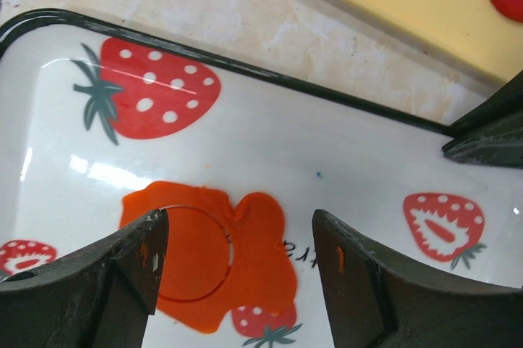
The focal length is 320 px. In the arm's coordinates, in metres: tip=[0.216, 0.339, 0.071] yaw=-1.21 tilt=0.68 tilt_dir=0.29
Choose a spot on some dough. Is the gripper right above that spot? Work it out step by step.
Dough: at (236, 217)
Going straight down, the gripper lands at: (234, 192)
Gap right in the image ≈ 0.001 m
Gap up in the image ≈ -0.017 m
Image right, in the arm's axes = (cos(yaw), sin(yaw)) = (cos(-1.21), sin(-1.21)) = (0.353, -0.936)
Image up, in the arm's axes = (-sin(yaw), cos(yaw)) = (0.936, 0.353)
Move = gap right × image right + gap up × image up = 0.001 × (0.353, -0.936) + (-0.017) × (0.936, 0.353) = (-0.016, -0.007) m
New position = tip + move = (0.216, 0.339) + (-0.016, -0.007) = (0.200, 0.332) m
Length of the move = √((-0.016)² + (-0.007)²) = 0.017 m
Lined up (within 0.02 m)? 0.017 < 0.02, so yes
